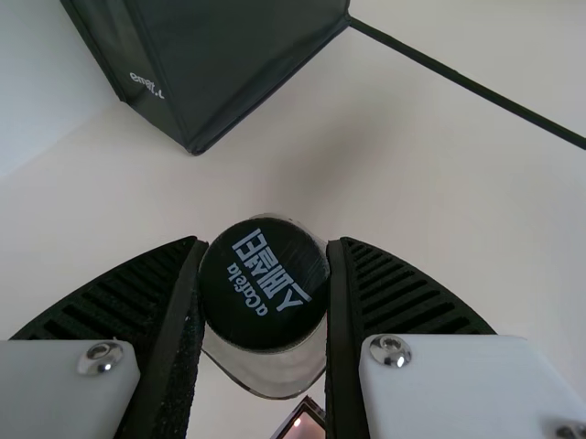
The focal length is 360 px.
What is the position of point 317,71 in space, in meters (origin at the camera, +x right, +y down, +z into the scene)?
(0.030, -0.174, 0.436)

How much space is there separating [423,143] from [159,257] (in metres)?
0.349

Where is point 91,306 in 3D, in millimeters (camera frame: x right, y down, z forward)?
(-49, 23, 86)

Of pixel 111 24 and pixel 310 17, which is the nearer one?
pixel 111 24

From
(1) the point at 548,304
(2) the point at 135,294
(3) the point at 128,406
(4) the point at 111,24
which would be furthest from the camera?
(1) the point at 548,304

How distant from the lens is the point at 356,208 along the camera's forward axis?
0.358 metres

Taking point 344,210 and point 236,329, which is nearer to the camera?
point 236,329

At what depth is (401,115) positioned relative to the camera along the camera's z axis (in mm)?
407

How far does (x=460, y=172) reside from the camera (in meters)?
0.374

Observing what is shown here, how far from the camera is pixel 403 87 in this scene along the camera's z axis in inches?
16.74

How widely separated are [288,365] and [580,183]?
399 millimetres

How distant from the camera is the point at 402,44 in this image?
0.456m

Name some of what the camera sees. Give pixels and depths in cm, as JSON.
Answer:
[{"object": "coffee bottle", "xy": [265, 285], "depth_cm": 10.3}]

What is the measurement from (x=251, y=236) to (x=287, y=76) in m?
0.365

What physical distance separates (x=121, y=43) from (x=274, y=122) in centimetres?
16.7

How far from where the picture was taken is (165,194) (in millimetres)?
365

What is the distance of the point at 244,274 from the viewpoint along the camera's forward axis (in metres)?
0.104

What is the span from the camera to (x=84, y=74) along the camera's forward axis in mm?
370
